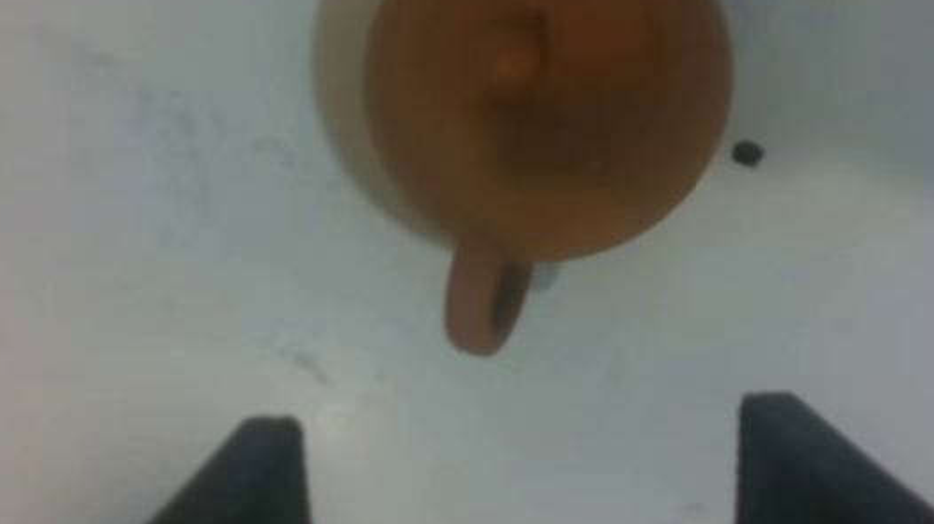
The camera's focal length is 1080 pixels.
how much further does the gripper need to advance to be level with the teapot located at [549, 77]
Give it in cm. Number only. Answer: 11.8
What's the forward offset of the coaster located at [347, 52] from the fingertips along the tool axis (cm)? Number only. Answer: 19.6
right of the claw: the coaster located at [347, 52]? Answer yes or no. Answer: no
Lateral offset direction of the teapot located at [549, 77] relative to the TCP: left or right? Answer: right
